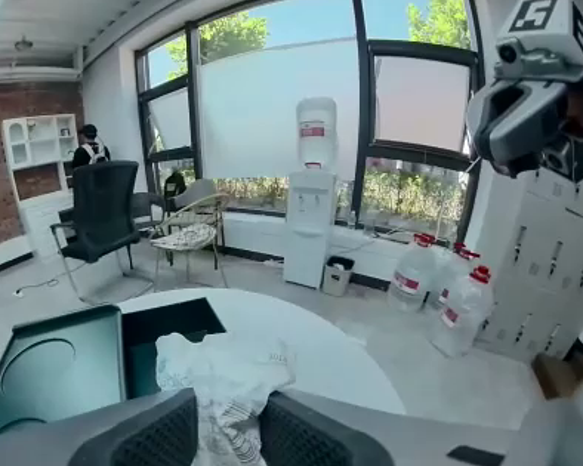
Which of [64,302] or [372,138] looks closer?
[64,302]

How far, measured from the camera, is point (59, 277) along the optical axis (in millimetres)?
1697

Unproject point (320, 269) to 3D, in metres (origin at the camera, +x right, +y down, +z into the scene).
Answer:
(0.260, 0.320, 2.004)

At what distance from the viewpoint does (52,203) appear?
2.282 metres

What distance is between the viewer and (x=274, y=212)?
9.130 ft

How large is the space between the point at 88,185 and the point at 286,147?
205.2cm

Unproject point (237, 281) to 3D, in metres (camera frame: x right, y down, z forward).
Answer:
(-0.497, 0.453, 2.020)

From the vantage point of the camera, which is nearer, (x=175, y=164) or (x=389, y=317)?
(x=389, y=317)

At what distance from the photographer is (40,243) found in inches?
82.10

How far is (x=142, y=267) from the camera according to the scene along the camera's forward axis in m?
2.074

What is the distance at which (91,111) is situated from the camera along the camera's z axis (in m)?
2.946

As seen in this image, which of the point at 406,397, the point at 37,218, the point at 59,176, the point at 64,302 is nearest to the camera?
the point at 406,397

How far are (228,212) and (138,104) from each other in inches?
97.27

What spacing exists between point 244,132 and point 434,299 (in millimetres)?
2678

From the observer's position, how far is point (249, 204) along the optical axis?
117.42 inches

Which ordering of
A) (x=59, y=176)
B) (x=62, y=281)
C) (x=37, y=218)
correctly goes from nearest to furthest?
(x=62, y=281)
(x=37, y=218)
(x=59, y=176)

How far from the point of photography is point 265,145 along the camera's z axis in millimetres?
2682

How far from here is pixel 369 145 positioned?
89.79 inches

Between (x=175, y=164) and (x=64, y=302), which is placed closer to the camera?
(x=64, y=302)

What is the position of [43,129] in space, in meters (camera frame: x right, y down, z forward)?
(-3.843, -2.068, 2.248)

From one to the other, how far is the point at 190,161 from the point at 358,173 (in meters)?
2.288

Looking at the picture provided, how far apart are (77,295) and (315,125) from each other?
2.536 metres

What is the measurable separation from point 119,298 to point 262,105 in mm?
2582
